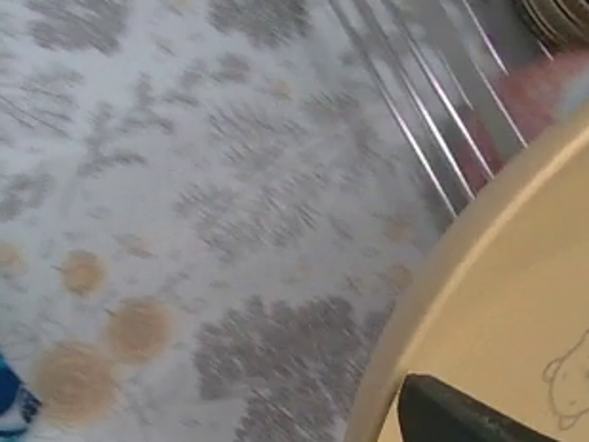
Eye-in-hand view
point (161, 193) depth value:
0.376 m
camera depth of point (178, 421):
0.349 m
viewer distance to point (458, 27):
0.455 m
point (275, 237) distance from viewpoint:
0.388 m
